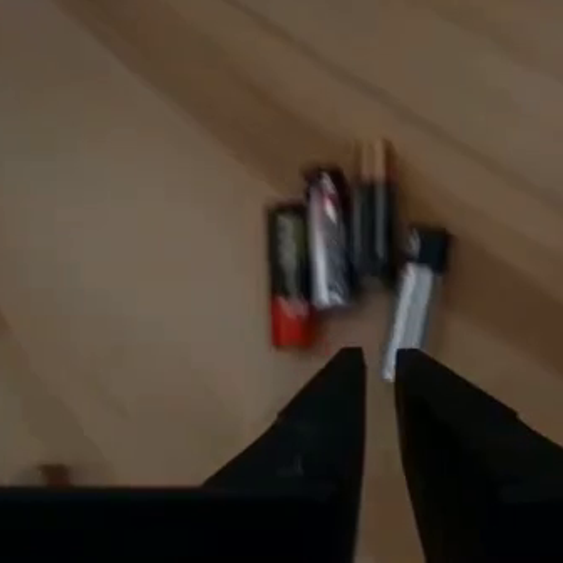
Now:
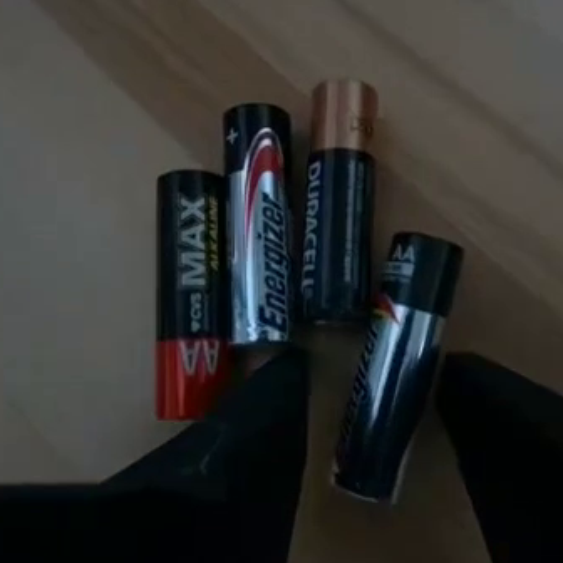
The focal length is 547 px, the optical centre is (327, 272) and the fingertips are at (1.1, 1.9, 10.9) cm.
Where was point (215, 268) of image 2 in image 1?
[301, 258]
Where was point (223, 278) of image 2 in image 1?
[306, 263]
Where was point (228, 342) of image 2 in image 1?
[310, 300]
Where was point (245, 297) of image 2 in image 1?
[319, 274]
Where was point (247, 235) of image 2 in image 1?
[318, 238]
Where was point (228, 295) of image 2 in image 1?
[309, 272]
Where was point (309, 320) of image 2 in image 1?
[357, 282]
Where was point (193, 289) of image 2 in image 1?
[288, 269]
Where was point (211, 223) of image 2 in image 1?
[298, 234]
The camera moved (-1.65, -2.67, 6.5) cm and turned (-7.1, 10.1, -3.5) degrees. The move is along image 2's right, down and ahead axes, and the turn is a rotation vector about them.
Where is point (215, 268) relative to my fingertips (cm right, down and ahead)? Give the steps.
Match in image 1: (301, 258)
Lens distortion: small
With the camera's turn undone = (301, 258) rotated by (7.1, -10.1, 3.5) degrees = (205, 184)
Parallax in y = 184 − 268 = -84 px
Pixels from centre = 184 − 272 = -88 px
Depth = (focal length × move down − pixels from centre × move ahead) ÷ parallax = (547 × (-2.67) − (-88) × 6.5) ÷ (-84) = (-1460.49 − (-572)) ÷ (-84) = -888.49 ÷ (-84) = 10.6 cm
Right of the camera = (x − centre x) × depth ÷ focal length = (215 − 327) × 10.6 ÷ 547 = -2.2 cm
Down from the camera = (y − centre y) × depth ÷ focal length = (268 − 272) × 10.6 ÷ 547 = -0.1 cm
Offset = (right, down, depth) − fingertips = (-2.2, -0.1, 10.6) − (1.1, 1.9, 10.9) = (-3.3, -2.0, -0.3) cm
Would closing now pinch that exact spot? no
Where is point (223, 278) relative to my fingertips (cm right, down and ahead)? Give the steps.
Match in image 1: (306, 263)
Lens distortion: small
With the camera's turn undone = (306, 263) rotated by (7.1, -10.1, 3.5) degrees = (210, 189)
Parallax in y = 189 − 278 = -89 px
Pixels from centre = 189 − 272 = -83 px
Depth = (focal length × move down − pixels from centre × move ahead) ÷ parallax = (547 × (-2.67) − (-83) × 6.5) ÷ (-89) = (-1460.49 − (-539.5)) ÷ (-89) = -920.99 ÷ (-89) = 10.3 cm
Right of the camera = (x − centre x) × depth ÷ focal length = (223 − 327) × 10.3 ÷ 547 = -2.0 cm
Down from the camera = (y − centre y) × depth ÷ focal length = (278 − 272) × 10.3 ÷ 547 = 0.1 cm
Offset = (right, down, depth) − fingertips = (-2.0, 0.1, 10.3) − (1.1, 1.9, 10.9) = (-3.1, -1.8, -0.6) cm
Would closing now pinch that exact spot? no
